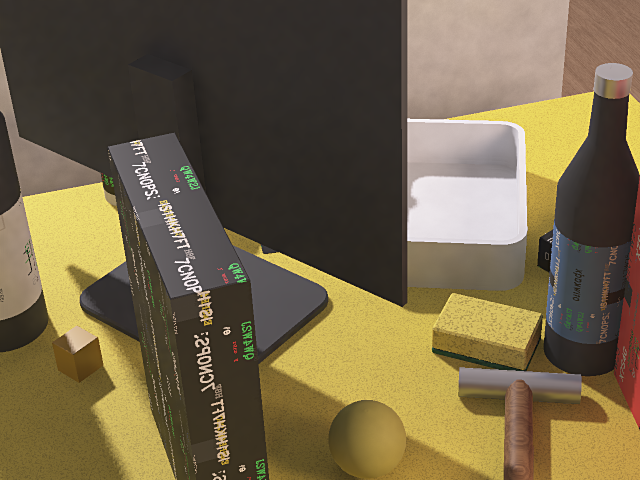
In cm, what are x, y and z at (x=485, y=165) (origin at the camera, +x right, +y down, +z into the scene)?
(19.5, -8.8, 145.1)

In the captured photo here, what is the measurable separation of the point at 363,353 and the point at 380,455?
18.5 centimetres

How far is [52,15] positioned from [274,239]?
30.8 centimetres

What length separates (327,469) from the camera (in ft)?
3.514

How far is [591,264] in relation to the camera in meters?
1.078

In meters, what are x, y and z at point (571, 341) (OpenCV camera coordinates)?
(0.232, 0.094, 1.136)

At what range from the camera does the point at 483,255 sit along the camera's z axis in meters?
1.240

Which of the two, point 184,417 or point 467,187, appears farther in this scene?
point 467,187

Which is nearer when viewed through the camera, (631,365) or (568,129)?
(631,365)

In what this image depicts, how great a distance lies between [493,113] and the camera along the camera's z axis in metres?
1.555

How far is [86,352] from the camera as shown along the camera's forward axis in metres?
1.167

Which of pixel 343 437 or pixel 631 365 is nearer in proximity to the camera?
pixel 343 437

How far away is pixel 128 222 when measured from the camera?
0.949 metres

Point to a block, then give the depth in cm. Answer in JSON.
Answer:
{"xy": [77, 354], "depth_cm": 115.8}

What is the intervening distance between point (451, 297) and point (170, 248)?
424 millimetres

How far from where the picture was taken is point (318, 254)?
1103 mm

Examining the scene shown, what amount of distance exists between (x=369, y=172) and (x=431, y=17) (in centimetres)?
72.7

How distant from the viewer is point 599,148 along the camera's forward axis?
1.035 m

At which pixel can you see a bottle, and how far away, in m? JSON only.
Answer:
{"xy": [593, 235], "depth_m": 1.060}
